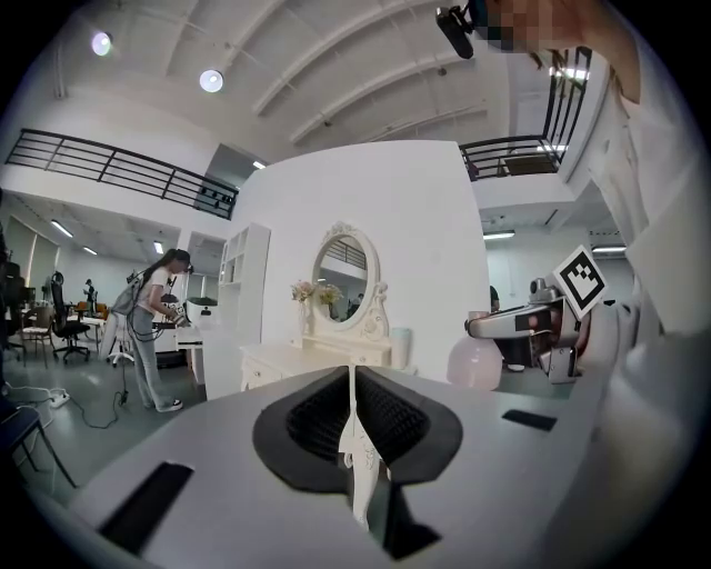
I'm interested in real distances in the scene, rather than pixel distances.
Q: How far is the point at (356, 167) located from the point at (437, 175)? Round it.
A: 66 cm
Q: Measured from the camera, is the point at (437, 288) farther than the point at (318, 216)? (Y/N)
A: N
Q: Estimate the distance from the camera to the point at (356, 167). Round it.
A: 117 cm
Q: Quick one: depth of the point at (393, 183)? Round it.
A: 96 cm
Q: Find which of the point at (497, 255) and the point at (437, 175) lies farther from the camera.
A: The point at (497, 255)
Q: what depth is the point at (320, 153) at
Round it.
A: 151 cm
